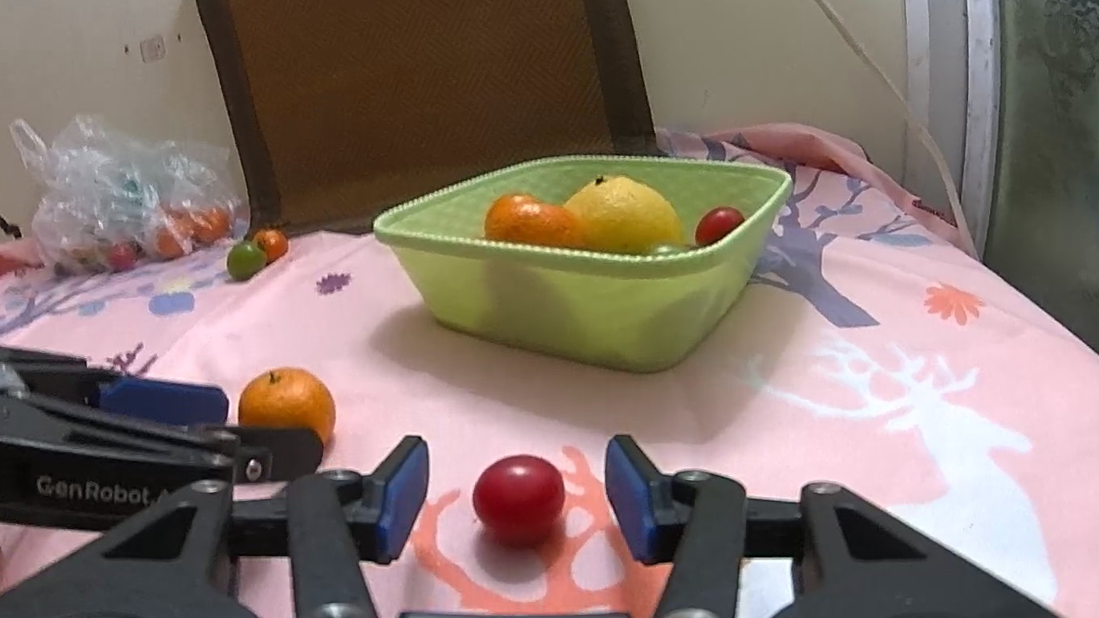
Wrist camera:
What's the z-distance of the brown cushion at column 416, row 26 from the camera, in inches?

Looks like 18.6 inches.

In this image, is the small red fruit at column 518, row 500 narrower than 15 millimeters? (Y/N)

N

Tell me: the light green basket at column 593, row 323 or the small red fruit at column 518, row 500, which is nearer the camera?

The nearer one is the small red fruit.

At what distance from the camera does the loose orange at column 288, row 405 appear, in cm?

Roughly 19.5 centimeters from the viewpoint.

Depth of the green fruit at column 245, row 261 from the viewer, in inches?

Close to 15.8 inches.

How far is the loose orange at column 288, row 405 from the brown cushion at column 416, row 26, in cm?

39.1 centimeters or so.

